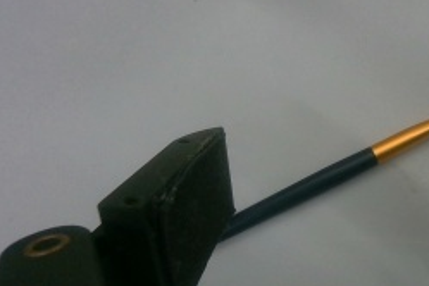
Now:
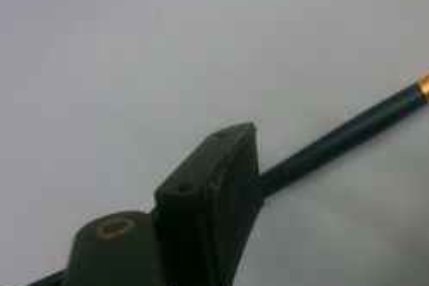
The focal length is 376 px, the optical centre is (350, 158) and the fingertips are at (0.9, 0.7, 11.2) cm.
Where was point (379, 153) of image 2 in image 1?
[335, 203]
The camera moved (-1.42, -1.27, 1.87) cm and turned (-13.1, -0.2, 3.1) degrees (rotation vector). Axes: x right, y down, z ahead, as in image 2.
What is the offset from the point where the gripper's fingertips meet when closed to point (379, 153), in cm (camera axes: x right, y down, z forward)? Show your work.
In image 1: (335, 203)
Lens distortion: small
With the camera's turn undone = (335, 203) rotated by (13.1, 0.2, -3.1) degrees = (336, 117)
Parallax in x = 336 - 379 = -43 px
Pixels from centre = 336 - 350 = -14 px
Depth = (focal length × move right - pixels from centre × move ahead) / parallax = (376 × (-1.42) - (-14) × 1.87) / (-43) = (-533.92 - (-26.18)) / (-43) = -507.74 / (-43) = 11.8 cm
Right of the camera = (x - centre x) × depth / focal length = (379 - 350) × 11.8 / 376 = 0.9 cm
Down from the camera = (y - centre y) × depth / focal length = (153 - 158) × 11.8 / 376 = -0.2 cm
From the fingertips = (right, down, depth) - fingertips = (0.9, -0.2, 11.8) - (0.9, 0.7, 11.2) = (0.0, -0.9, 0.6) cm
Between the fingers? maybe
